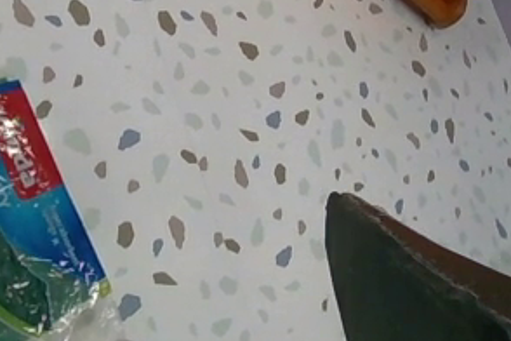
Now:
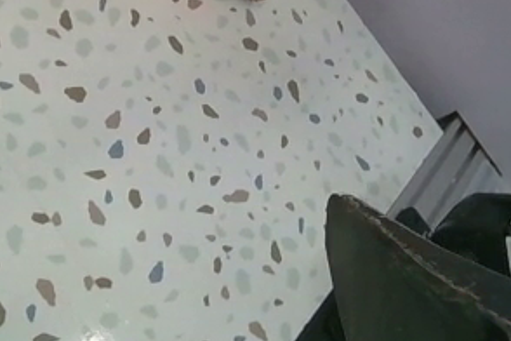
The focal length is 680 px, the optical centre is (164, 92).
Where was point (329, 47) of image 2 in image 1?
[491, 102]
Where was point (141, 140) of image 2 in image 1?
[299, 119]
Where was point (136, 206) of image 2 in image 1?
[279, 182]
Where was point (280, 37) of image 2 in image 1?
[447, 73]
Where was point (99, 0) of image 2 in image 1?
out of view
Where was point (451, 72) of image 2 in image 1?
out of view
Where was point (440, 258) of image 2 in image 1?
on the gripper
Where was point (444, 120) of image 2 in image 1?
out of view
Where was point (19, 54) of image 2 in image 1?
out of view
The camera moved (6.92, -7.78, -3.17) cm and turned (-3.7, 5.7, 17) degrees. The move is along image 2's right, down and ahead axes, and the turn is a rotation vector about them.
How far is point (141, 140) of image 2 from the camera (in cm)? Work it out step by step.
In image 1: (299, 119)
Lens distortion: small
Corrected for the turn = (299, 119) rotated by (3.7, -5.7, -17) degrees = (226, 45)
Parallax in y = 45 − 140 = -95 px
Pixels from centre = 45 − 92 = -47 px
Depth = (focal length × move down − pixels from centre × move ahead) ÷ parallax = (680 × (-7.78) − (-47) × (-3.17)) ÷ (-95) = (-5290.4 − 148.99) ÷ (-95) = -5439.39 ÷ (-95) = 57.3 cm
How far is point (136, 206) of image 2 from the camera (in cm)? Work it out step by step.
In image 1: (279, 182)
Lens distortion: small
Corrected for the turn = (279, 182) rotated by (3.7, -5.7, -17) degrees = (225, 110)
Parallax in y = 110 − 206 = -96 px
Pixels from centre = 110 − 92 = 18 px
Depth = (focal length × move down − pixels from centre × move ahead) ÷ parallax = (680 × (-7.78) − 18 × (-3.17)) ÷ (-96) = (-5290.4 − (-57.06)) ÷ (-96) = -5233.34 ÷ (-96) = 54.5 cm
